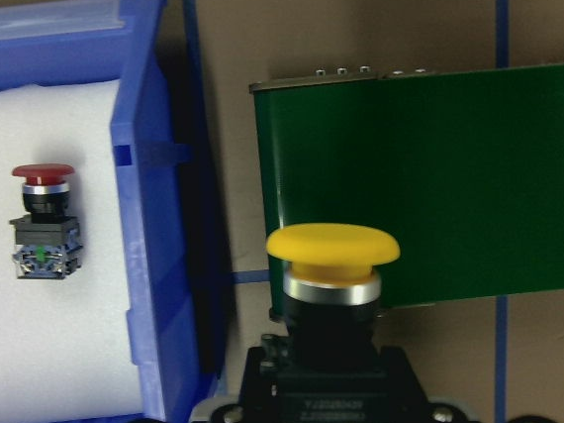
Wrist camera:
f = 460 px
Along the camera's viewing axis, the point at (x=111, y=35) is 29 centimetres out.
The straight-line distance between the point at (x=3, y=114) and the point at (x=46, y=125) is 3 centimetres.
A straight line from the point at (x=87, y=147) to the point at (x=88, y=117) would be 2 centimetres long.
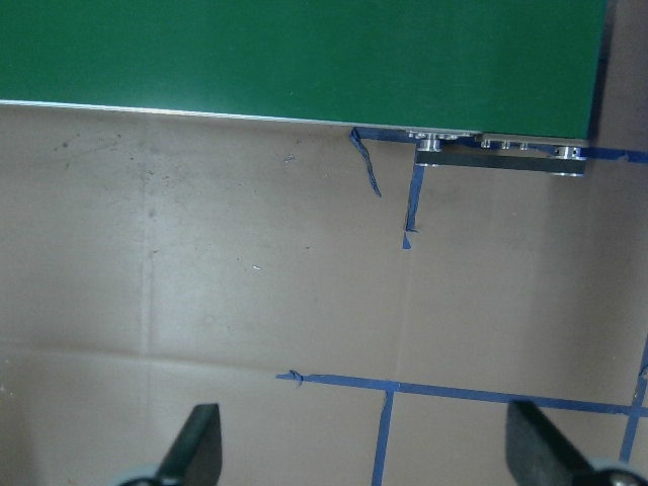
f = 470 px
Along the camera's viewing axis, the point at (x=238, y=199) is 44 centimetres out.
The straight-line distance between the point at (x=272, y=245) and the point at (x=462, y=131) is 20 centimetres.
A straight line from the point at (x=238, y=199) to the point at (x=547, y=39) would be 28 centimetres long.
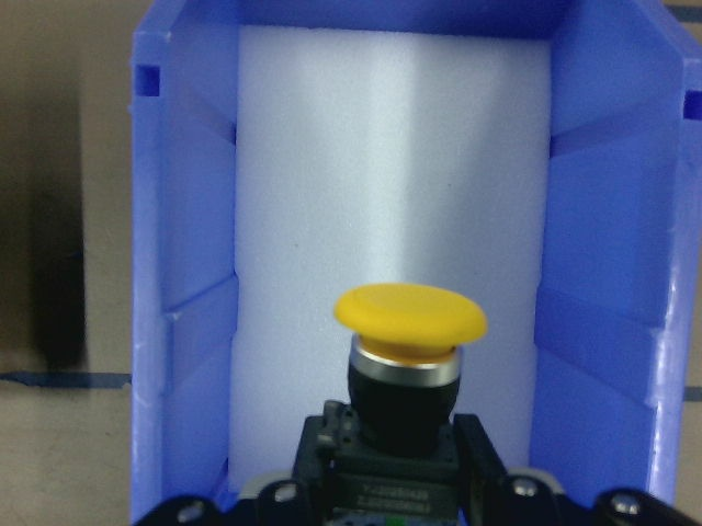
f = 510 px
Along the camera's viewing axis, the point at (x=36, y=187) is 31 centimetres out.
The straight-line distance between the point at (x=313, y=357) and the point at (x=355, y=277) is 5 centimetres.
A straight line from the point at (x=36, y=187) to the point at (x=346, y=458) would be 28 centimetres long.
